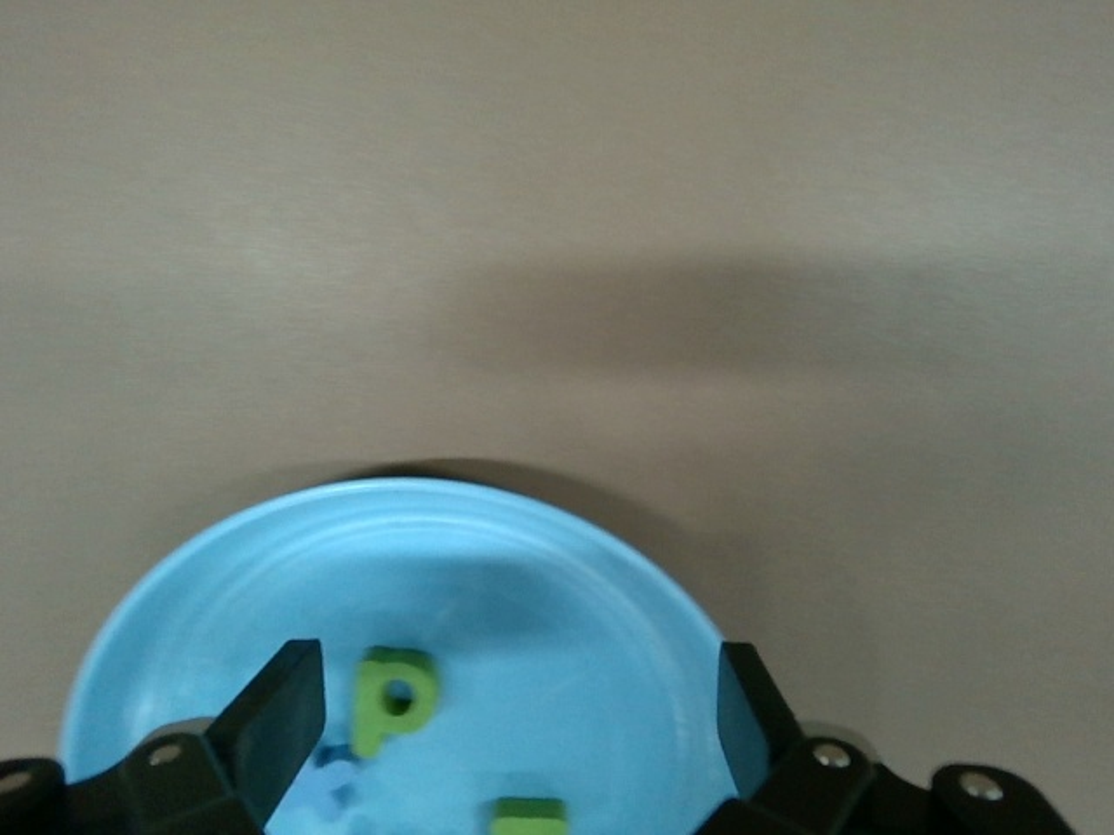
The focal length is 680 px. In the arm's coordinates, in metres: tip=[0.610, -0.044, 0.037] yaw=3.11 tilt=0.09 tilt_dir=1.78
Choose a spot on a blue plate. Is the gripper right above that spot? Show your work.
Blue plate: at (577, 576)
Going straight down, the gripper lands at: (525, 610)
Offset right in the image ~ 0.016 m
Offset up in the image ~ 0.011 m
Image right, in the arm's axes = (cos(yaw), sin(yaw)) = (cos(3.11), sin(3.11)) = (-1.000, 0.032)
Image up, in the arm's axes = (-sin(yaw), cos(yaw)) = (-0.032, -1.000)
Move = offset right * image right + offset up * image up = 0.016 * (-1.000, 0.032) + 0.011 * (-0.032, -1.000) = (-0.016, -0.010) m
New position = tip + move = (0.610, -0.044) + (-0.016, -0.010) = (0.594, -0.054) m
Distance to move = sqrt((-0.016)**2 + (-0.010)**2) = 0.019 m
Lined up (within 0.02 m)? 0.019 < 0.02, so yes
